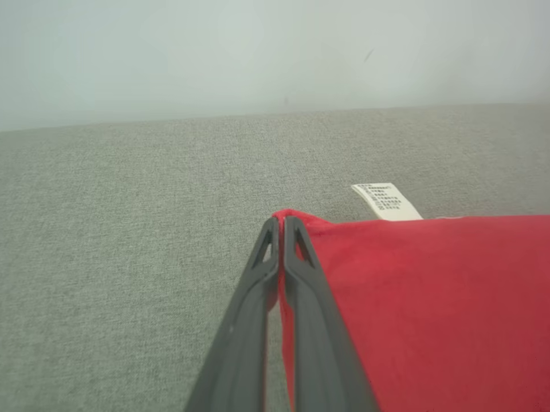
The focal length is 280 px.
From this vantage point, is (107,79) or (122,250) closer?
(122,250)

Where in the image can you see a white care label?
(385, 202)

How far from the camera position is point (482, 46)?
43.3 centimetres

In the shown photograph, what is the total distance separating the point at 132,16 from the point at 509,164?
42.9 centimetres

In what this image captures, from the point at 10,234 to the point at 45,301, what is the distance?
0.062 meters

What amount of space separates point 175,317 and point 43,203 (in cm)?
13.0

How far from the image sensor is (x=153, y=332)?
135mm

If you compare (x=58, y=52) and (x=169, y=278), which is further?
(x=58, y=52)

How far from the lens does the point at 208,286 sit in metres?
0.151

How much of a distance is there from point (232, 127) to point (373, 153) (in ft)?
0.416

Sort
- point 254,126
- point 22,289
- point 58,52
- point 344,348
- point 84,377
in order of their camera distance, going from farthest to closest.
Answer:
point 58,52 → point 254,126 → point 22,289 → point 84,377 → point 344,348

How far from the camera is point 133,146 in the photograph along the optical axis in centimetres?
23.1

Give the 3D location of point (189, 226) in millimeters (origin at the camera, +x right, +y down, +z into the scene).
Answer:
(-54, 13, 176)

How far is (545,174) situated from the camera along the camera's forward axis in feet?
0.757

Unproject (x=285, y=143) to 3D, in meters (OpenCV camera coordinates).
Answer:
(0.009, -0.054, 0.241)

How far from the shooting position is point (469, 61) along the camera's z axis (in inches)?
17.66

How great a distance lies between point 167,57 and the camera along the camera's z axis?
36.9 centimetres

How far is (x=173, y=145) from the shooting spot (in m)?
0.234
